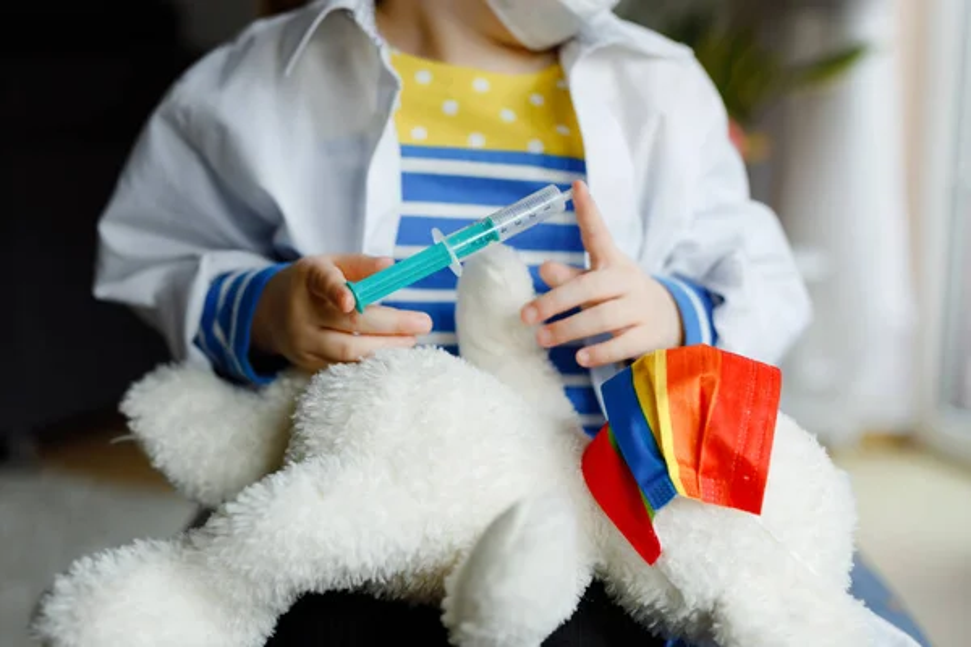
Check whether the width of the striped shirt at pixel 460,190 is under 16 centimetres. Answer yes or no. No.
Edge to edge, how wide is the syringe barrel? To fit around the syringe barrel, the fingers should spread 1.6 centimetres.
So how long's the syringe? The longest side of the syringe is approximately 13.7 centimetres.
